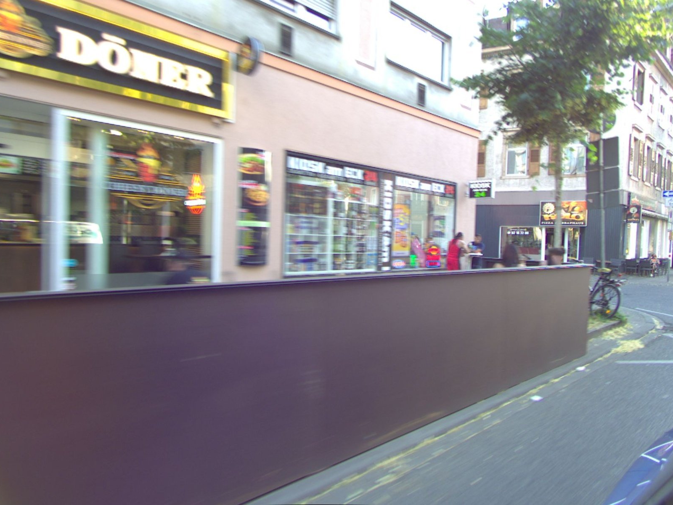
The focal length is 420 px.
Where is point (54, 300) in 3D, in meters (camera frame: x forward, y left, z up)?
(5.29, 3.66, -0.60)

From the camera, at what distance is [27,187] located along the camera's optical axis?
911 centimetres

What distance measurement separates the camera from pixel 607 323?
7504mm

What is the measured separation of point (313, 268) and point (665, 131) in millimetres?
29070

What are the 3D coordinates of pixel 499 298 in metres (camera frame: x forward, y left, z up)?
(4.29, -1.64, -0.44)

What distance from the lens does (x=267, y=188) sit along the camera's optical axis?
7.38 m

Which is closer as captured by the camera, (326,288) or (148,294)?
(148,294)

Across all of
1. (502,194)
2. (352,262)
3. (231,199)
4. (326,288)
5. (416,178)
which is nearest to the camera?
(231,199)

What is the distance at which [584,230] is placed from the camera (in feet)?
75.7

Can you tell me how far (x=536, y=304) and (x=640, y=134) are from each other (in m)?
24.1

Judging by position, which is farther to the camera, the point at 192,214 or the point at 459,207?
the point at 459,207

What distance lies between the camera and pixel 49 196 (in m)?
9.34

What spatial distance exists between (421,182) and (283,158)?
4.16 meters

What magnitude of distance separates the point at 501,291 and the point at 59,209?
17.8ft

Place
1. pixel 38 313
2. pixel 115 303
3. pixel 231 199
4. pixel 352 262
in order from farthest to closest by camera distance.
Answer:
pixel 352 262
pixel 231 199
pixel 38 313
pixel 115 303

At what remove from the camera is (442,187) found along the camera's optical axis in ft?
36.4

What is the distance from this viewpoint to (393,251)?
9.81 meters

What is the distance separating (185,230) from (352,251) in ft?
11.8

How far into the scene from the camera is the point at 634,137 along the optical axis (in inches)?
880

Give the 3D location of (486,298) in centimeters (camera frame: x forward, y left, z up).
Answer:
(411, -145, -42)

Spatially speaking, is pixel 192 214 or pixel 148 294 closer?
pixel 148 294

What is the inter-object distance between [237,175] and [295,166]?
121 cm

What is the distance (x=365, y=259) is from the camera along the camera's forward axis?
9334 mm
